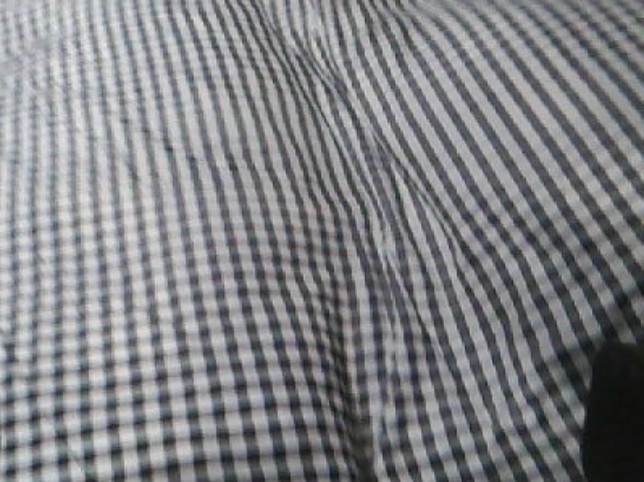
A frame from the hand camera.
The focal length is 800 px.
proximity winner pixel (441, 139) vs pixel (121, 439): pixel (121, 439)
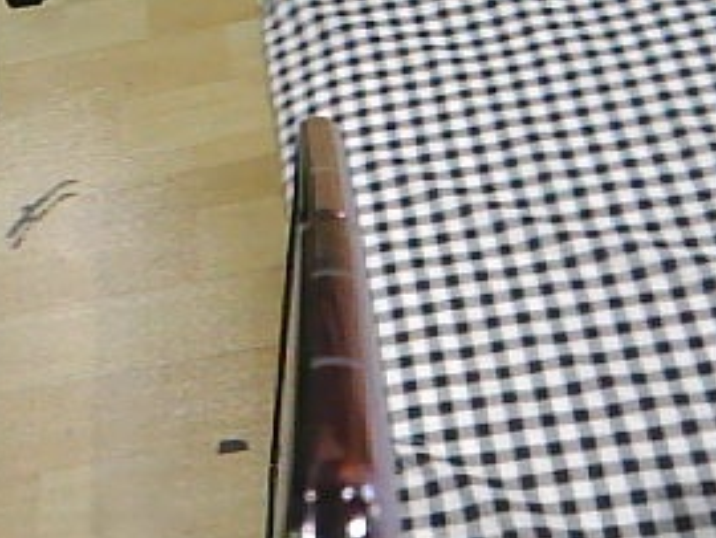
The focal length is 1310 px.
proximity winner pixel (380, 128) vs pixel (30, 520): pixel (380, 128)
